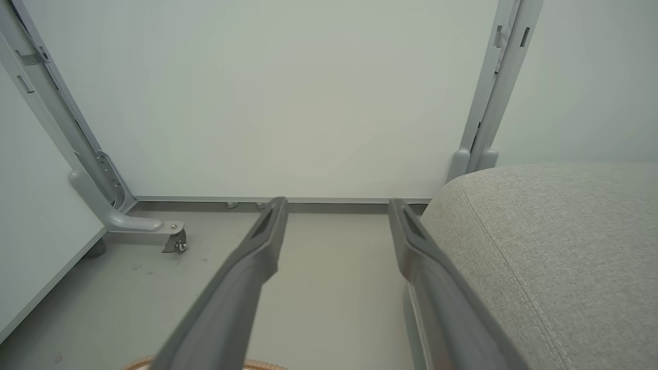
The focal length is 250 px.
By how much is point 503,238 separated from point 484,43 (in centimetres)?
42.8

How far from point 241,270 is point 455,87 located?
1.991 ft

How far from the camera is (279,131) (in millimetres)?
629

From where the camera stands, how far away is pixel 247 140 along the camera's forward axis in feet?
2.126

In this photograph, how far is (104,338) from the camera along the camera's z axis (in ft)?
1.678

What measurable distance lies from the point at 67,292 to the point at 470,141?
1076 mm

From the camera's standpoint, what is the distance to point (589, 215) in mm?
253

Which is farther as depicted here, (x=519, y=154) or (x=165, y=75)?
(x=519, y=154)

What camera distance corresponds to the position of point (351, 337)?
50.5cm

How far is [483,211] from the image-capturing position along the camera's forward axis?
0.306 m

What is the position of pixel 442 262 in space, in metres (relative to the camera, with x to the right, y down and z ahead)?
(0.034, 0.023, 0.075)

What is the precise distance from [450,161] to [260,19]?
54.5 cm

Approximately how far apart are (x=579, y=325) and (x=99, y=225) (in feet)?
3.044

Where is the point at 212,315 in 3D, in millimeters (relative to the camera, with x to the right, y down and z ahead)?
(-29, 32, 62)

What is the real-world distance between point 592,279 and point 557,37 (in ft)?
1.688

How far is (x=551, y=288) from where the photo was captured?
0.213 metres

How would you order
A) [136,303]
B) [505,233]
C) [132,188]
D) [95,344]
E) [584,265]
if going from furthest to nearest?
1. [132,188]
2. [136,303]
3. [95,344]
4. [505,233]
5. [584,265]

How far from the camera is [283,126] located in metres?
0.620

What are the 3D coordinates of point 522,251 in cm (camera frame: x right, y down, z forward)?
(19.5, 6.7, 24.8)

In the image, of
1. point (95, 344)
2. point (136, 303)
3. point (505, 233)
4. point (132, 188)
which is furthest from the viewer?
point (132, 188)

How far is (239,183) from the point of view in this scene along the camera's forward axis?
734 mm
